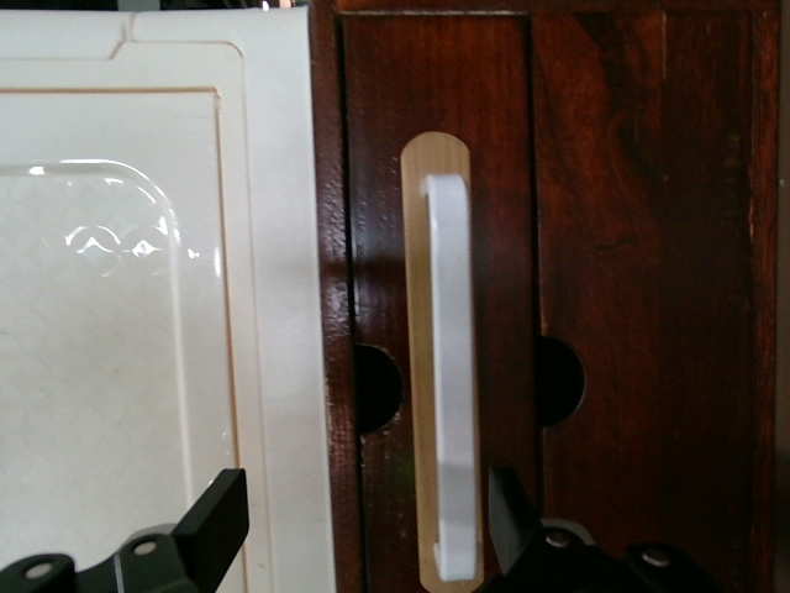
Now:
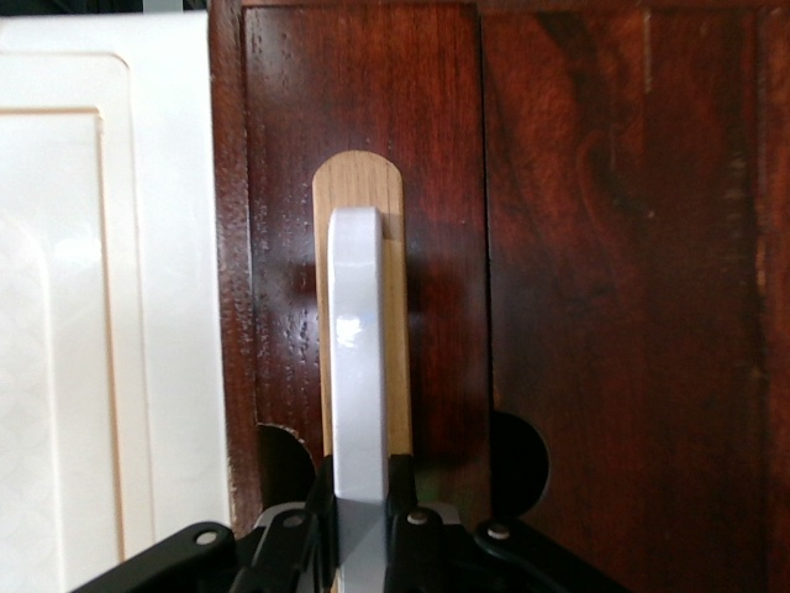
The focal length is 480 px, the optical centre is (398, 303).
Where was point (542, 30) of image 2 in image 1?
[582, 28]
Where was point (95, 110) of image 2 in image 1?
[214, 90]
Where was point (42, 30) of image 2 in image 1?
[173, 25]
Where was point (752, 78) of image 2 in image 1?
[747, 69]
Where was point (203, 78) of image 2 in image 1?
[304, 63]
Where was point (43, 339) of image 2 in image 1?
[170, 281]
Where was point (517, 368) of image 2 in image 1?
[560, 302]
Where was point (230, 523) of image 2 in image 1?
[326, 432]
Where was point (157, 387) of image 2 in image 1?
[265, 320]
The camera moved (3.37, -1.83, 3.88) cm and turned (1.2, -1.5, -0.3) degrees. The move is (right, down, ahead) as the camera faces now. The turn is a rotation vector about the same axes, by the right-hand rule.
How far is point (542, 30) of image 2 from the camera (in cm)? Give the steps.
Same point in image 1: (582, 28)
Lens distortion: small
With the camera's turn undone = (582, 28) rotated by (-1.2, 1.5, 0.3) degrees = (596, 39)
Disparity in x = 596 - 542 = 54 px
Pixels from centre = 596 - 398 = 198 px
Depth = (focal length * move right - pixels from centre * move ahead) / disparity = (480 * 3.37 - 198 * 3.88) / 54 = (1617.6 - 768.24) / 54 = 849.36 / 54 = 15.7 cm
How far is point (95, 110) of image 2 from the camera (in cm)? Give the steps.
Same point in image 1: (214, 90)
Lens distortion: small
With the camera's turn undone = (214, 90) rotated by (-1.2, 1.5, 0.3) degrees = (231, 103)
Disparity in x = 231 - 95 = 136 px
Pixels from centre = 231 - 398 = -167 px
Depth = (focal length * move right - pixels from centre * move ahead) / disparity = (480 * 3.37 - (-167) * 3.88) / 136 = (1617.6 - (-647.96)) / 136 = 2265.56 / 136 = 16.7 cm
